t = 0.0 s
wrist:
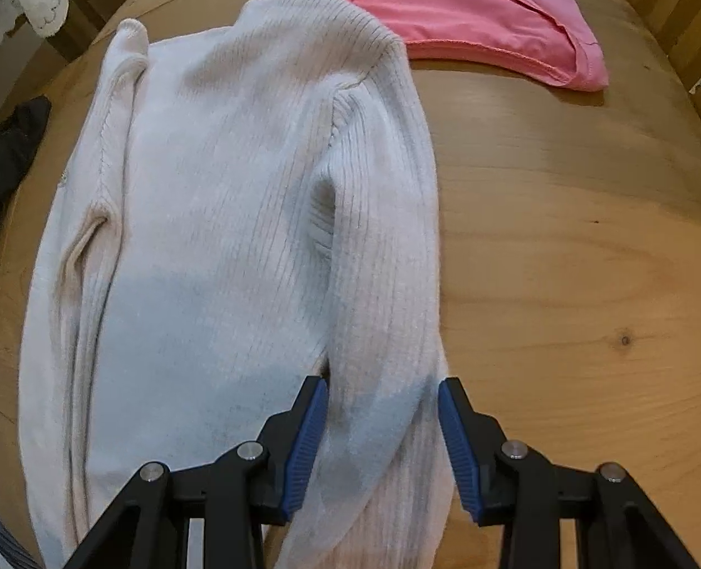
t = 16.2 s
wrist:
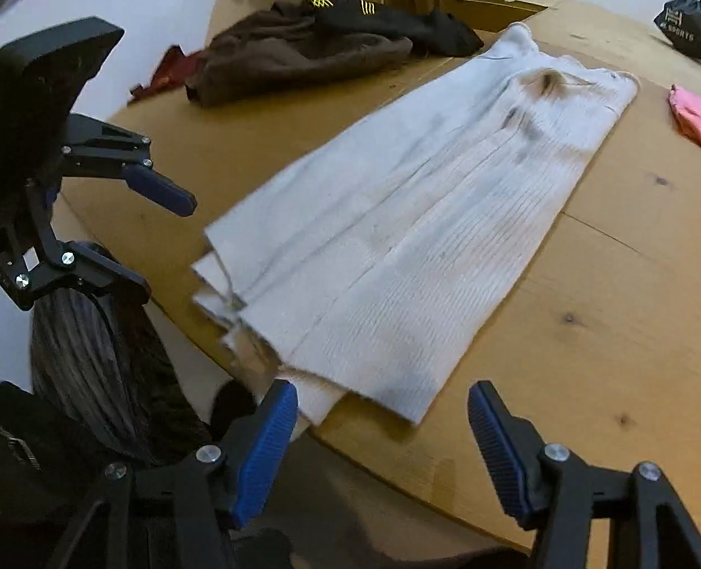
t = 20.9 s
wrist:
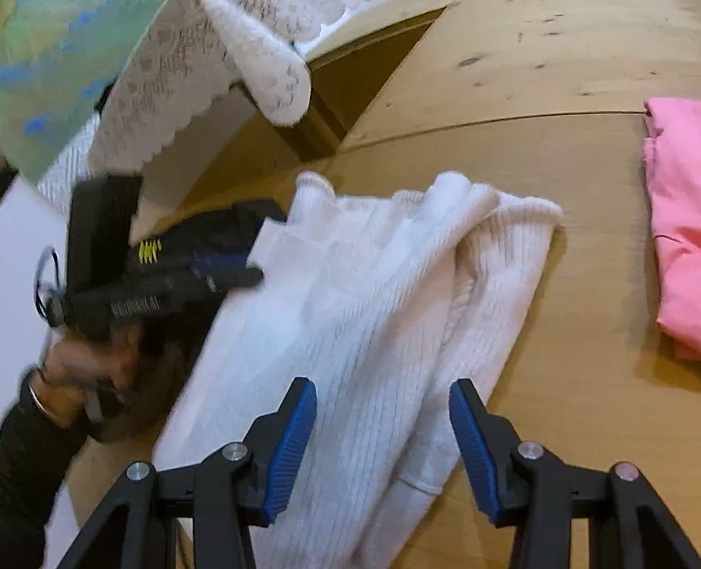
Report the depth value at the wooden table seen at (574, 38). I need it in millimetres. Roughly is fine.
Roughly 315 mm from the viewpoint.
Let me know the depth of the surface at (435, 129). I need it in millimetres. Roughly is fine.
The depth is 346 mm.
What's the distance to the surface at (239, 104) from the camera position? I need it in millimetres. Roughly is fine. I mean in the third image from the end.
Maybe 182 mm.
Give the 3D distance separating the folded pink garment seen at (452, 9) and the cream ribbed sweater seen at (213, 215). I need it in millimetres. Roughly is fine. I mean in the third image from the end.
Somewhere around 222 mm.
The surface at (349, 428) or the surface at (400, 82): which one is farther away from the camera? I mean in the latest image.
The surface at (400, 82) is deeper.
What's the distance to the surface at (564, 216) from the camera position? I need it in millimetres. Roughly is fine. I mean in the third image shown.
Estimated at 198 mm.
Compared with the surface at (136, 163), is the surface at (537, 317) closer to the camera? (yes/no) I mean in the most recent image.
Yes
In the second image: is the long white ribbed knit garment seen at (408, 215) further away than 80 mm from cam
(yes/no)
Yes
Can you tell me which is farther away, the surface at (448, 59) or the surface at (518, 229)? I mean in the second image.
Looks like the surface at (448, 59).
